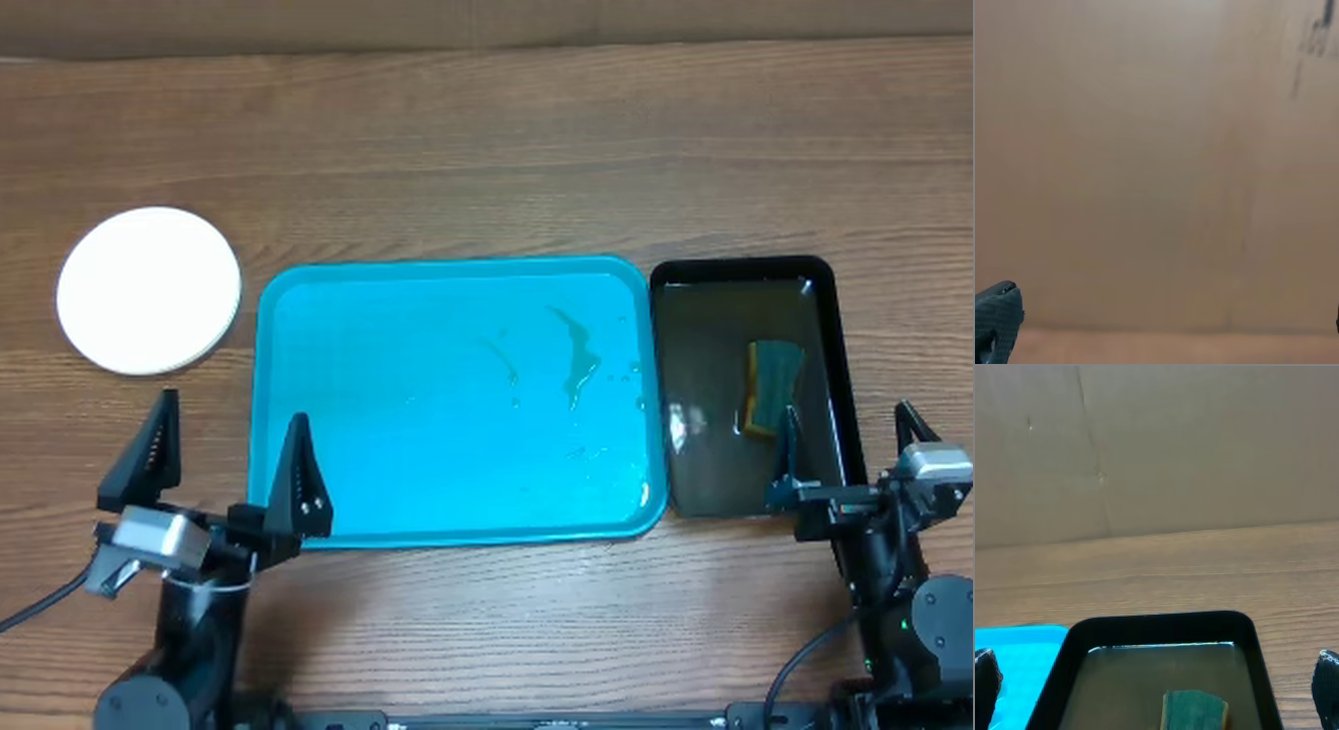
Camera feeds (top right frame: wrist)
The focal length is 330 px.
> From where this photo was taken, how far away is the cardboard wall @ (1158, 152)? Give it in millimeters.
That's 623 millimeters.
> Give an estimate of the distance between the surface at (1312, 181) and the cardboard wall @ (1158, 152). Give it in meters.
Just about 0.347 meters.
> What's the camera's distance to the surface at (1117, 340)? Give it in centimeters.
I'd say 61.4 centimeters.
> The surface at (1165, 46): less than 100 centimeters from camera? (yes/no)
Yes.
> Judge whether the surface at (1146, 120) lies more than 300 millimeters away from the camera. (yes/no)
Yes.
